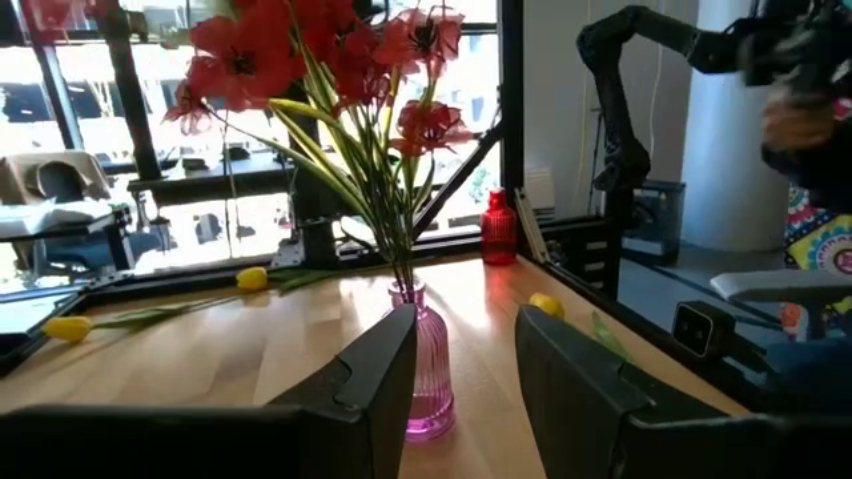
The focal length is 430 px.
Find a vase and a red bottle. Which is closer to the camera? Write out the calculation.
Vase: pixel (430, 417), depth ≈ 35.4 cm
Red bottle: pixel (498, 218), depth ≈ 75.0 cm
Compare the depths: 35.4 < 75.0
Answer: vase
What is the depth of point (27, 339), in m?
0.552
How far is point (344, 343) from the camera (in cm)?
52.9
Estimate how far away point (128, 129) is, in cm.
101.6
